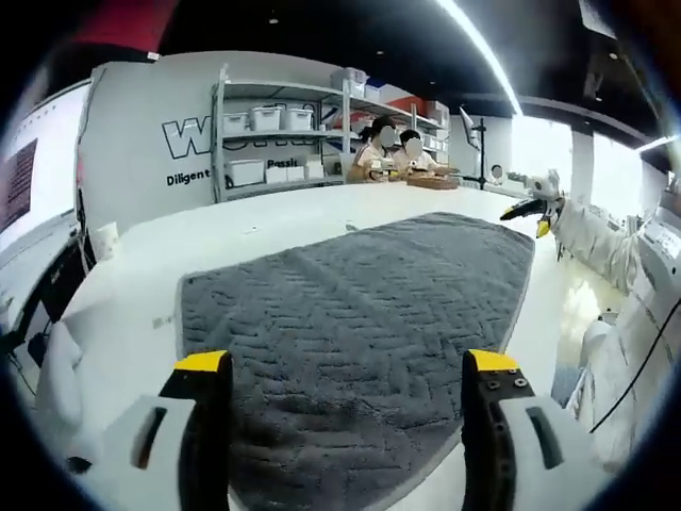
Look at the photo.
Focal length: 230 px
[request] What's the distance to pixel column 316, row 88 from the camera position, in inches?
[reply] 81.3 inches.
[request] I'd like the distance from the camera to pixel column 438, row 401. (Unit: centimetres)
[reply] 12.3 centimetres.
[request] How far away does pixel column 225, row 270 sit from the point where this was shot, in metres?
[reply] 0.297 metres.
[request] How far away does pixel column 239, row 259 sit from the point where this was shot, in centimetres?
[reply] 34.3 centimetres.
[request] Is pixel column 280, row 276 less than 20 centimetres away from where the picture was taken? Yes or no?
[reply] No.
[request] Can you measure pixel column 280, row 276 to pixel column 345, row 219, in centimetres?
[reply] 31.4 centimetres.
